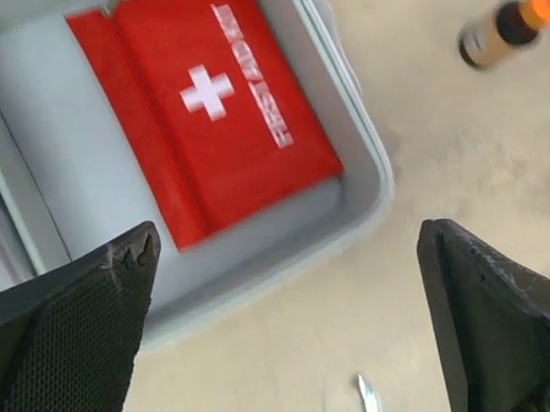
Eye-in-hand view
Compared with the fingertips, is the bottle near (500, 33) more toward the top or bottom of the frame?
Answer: top
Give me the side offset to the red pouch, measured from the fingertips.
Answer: 7.8 cm to the left
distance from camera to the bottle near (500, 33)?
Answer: around 43.8 cm
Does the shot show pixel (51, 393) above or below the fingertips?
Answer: below
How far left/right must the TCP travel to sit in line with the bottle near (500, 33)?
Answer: 15.3 cm to the right
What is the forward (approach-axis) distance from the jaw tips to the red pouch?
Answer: around 20.0 cm
